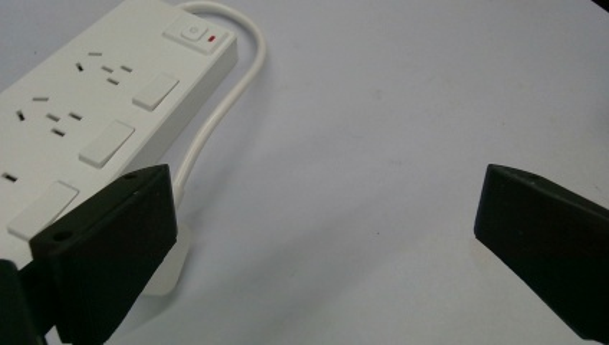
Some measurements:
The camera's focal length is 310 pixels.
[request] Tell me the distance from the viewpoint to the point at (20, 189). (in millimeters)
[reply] The camera is 153 millimeters from the point at (20, 189).
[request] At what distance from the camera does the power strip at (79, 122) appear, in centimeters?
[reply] 17.4 centimeters from the camera.
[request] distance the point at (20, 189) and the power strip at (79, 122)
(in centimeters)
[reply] ~4.4 centimeters
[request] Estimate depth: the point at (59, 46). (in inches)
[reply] The camera is 8.9 inches from the point at (59, 46).
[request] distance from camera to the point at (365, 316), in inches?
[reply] The depth is 6.9 inches.
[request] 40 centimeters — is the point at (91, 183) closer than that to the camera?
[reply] yes
